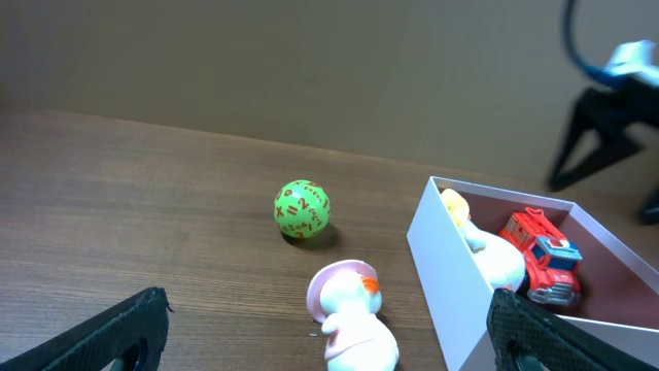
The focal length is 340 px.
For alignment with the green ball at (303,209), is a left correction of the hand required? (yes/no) yes
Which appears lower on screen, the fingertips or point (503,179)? the fingertips
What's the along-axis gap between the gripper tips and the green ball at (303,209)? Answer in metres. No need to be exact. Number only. 0.24
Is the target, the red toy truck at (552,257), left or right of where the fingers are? right
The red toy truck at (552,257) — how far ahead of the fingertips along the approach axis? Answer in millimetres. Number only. 208
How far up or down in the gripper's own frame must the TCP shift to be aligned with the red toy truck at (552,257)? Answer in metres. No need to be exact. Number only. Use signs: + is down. 0.15
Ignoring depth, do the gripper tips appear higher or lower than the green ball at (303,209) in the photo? lower
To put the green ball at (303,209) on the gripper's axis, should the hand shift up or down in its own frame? down
